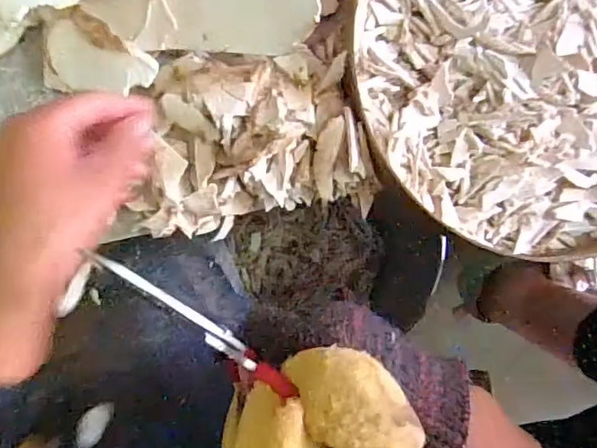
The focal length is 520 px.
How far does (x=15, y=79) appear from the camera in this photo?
0.397 meters

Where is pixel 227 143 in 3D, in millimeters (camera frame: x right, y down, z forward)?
(-50, -58, 369)

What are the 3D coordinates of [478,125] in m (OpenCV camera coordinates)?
(0.142, -0.078, 0.399)

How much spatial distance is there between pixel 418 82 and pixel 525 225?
14.0 centimetres

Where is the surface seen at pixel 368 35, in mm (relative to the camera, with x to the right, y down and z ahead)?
(55, -147, 397)

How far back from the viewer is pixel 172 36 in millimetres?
375

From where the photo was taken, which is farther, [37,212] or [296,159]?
[296,159]

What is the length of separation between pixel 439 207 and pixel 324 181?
92mm

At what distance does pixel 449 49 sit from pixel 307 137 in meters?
0.134

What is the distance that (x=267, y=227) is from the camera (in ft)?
2.844

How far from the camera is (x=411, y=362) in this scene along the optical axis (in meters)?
0.276

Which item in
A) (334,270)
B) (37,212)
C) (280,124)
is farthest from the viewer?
(334,270)

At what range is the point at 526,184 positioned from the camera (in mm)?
387

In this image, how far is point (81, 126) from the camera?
0.280m

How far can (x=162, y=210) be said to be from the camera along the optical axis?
0.380 metres

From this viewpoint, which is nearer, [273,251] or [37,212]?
[37,212]

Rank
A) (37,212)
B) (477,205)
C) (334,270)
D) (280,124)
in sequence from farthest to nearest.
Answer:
(334,270)
(477,205)
(280,124)
(37,212)

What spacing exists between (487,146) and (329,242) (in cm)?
46.7

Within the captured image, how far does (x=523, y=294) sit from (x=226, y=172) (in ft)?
1.121

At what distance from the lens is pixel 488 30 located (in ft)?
1.256

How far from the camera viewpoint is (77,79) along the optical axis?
1.222 feet

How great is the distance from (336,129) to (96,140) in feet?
0.536

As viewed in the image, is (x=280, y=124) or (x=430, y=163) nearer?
(x=280, y=124)
